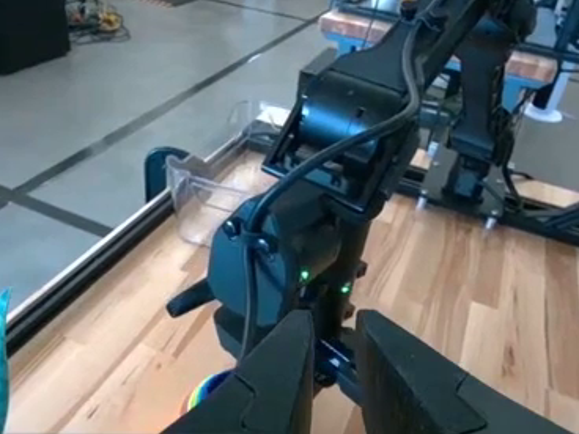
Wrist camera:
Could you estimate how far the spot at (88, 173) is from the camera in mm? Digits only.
2402
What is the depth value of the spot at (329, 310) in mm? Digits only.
374
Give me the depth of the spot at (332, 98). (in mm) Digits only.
319
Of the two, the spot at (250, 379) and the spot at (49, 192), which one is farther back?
spot at (49, 192)
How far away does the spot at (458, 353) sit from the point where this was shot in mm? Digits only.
548
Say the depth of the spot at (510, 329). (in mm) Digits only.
587
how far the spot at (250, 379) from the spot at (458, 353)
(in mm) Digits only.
528
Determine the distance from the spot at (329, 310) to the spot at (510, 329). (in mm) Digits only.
319
